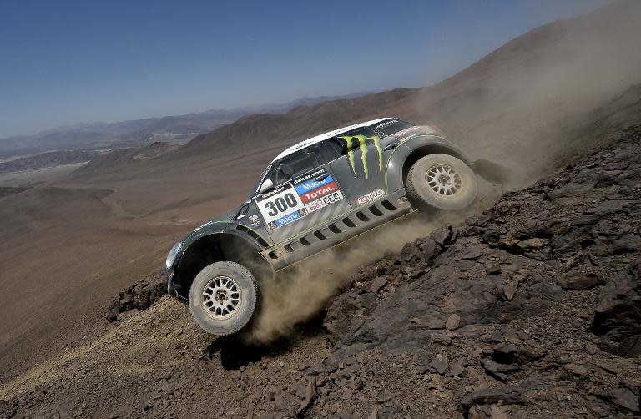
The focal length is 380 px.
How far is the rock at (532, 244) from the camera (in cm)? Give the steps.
Endpoints: (517, 243), (548, 243)
Physical size ≈ 28.7 cm
Apparent size = 548 − 517 = 31 px
Depth = focal length × physical size / apparent size = 380 × 28.7 / 31 = 351.8 cm
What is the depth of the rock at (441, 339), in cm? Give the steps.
Endpoints: (431, 334), (452, 342)
Physical size ≈ 18.4 cm
Apparent size = √((452 − 431)² + (342 − 334)²) = 22 px
Depth = focal length × physical size / apparent size = 380 × 18.4 / 22 = 317.8 cm
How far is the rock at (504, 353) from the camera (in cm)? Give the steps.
Endpoints: (491, 353), (516, 353)
Physical size ≈ 18.2 cm
Apparent size = 516 − 491 = 25 px
Depth = focal length × physical size / apparent size = 380 × 18.2 / 25 = 276.6 cm
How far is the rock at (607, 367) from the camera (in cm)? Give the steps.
Endpoints: (596, 360), (617, 373)
Physical size ≈ 15.2 cm
Apparent size = √((617 − 596)² + (373 − 360)²) = 25 px
Depth = focal length × physical size / apparent size = 380 × 15.2 / 25 = 231.0 cm
